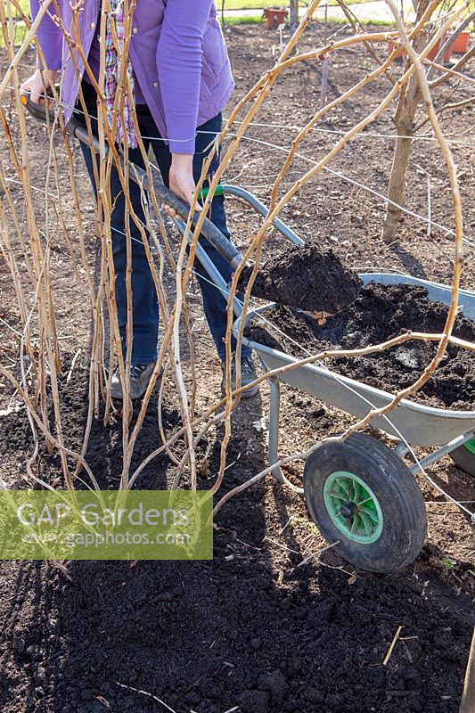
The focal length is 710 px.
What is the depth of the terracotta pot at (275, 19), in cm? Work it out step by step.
Opposite edges: (263, 15), (287, 15)
Actual span ≈ 29.3 cm
Span in pixels = 287 − 263 = 24 px
Distance = focal length × actual span ÷ span in pixels = 710 × 29.3 ÷ 24 = 866.8 cm
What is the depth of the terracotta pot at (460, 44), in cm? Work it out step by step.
Opposite edges: (463, 31), (460, 55)
Actual span ≈ 24.6 cm
Span in pixels = √((463 − 460)² + (55 − 31)²) = 24 px
Distance = focal length × actual span ÷ span in pixels = 710 × 24.6 ÷ 24 = 727.8 cm
